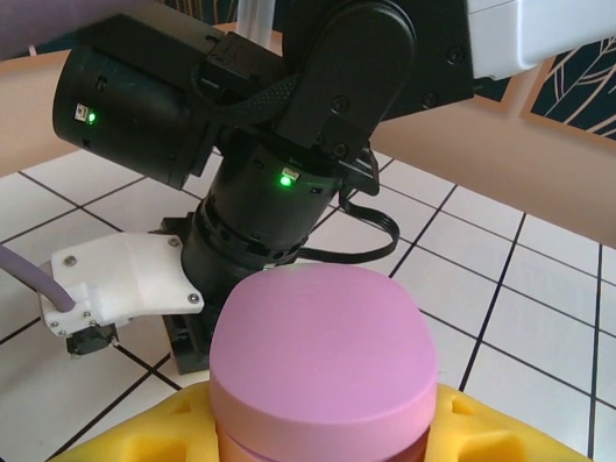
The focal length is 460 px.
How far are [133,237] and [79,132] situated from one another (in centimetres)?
7.5

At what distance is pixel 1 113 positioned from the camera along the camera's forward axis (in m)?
0.474

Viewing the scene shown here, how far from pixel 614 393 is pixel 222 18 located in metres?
0.702

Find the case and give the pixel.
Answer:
(323, 364)

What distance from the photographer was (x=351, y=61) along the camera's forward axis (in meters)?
0.157

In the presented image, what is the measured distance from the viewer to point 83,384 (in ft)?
1.017

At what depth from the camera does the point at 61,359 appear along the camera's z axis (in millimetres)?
323

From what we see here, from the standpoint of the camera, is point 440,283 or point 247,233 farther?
point 440,283

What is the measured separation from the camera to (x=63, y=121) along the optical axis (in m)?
0.190

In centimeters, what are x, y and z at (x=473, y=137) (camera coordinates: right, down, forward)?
(24.7, -13.9, 69.5)

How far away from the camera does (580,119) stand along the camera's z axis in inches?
24.41

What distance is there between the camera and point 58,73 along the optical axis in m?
0.514

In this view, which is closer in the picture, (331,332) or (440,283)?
(331,332)

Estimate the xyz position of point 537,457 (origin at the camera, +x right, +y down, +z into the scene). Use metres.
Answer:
(0.032, 0.032, 0.063)

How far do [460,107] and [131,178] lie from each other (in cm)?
47.2

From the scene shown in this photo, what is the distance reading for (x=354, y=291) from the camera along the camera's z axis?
8.9 centimetres

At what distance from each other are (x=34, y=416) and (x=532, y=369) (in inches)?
15.29
